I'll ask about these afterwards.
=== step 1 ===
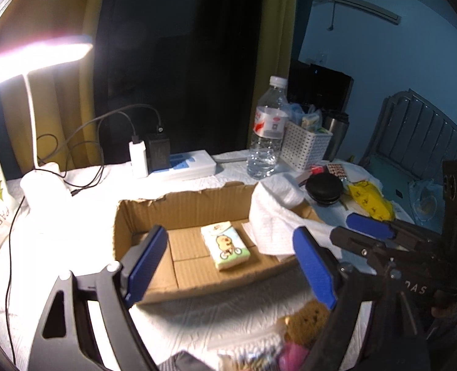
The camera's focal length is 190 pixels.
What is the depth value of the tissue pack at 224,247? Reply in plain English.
It's 9.2 inches away.
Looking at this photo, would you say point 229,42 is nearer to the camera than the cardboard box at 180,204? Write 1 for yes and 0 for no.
0
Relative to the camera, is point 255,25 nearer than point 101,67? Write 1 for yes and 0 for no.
0
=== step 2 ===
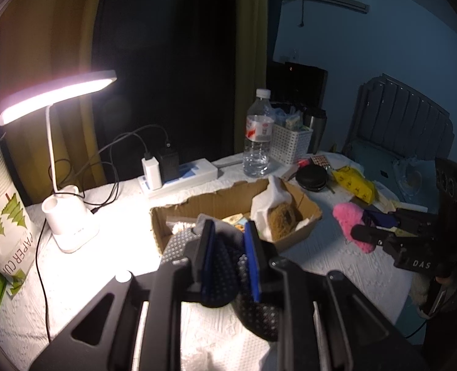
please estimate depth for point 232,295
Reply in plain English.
About 3.2 inches.
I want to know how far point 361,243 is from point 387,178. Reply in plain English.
Around 63.6 inches.
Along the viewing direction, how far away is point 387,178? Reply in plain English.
That's 47.4 inches.
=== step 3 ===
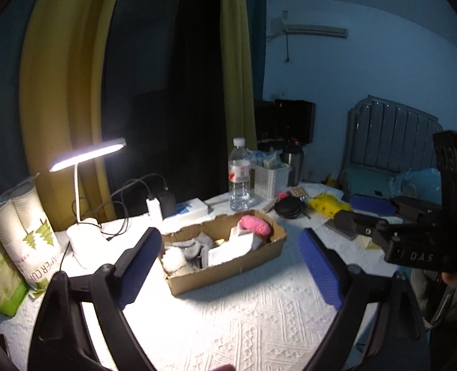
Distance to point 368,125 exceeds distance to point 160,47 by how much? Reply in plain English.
35.8 inches.
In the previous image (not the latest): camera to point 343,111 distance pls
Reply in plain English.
The camera is 68.1 inches from point 343,111.
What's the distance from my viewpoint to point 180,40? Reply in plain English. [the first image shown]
I'd estimate 22.6 inches.
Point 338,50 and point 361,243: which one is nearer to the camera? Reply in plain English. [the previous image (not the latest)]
That's point 361,243.
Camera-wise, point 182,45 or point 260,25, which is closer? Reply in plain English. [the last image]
point 182,45
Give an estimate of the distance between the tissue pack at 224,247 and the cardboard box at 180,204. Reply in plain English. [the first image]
It's about 3.3 inches.
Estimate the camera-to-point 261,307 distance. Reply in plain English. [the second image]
3.1 inches, roughly.
